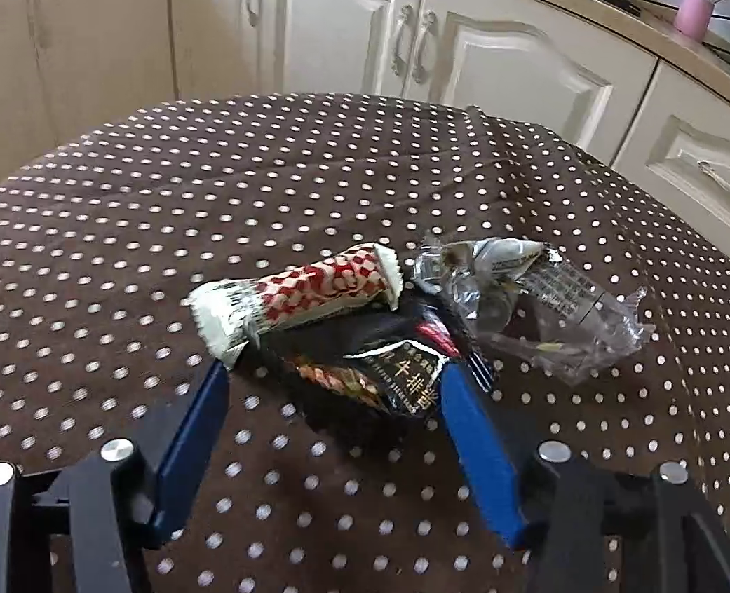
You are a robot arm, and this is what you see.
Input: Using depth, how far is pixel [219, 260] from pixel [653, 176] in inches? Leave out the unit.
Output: 27
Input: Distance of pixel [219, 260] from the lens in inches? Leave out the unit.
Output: 6
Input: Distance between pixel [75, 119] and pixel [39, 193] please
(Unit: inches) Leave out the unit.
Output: 43
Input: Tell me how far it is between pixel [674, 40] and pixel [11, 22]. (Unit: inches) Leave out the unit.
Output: 52
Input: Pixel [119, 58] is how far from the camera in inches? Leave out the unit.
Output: 37
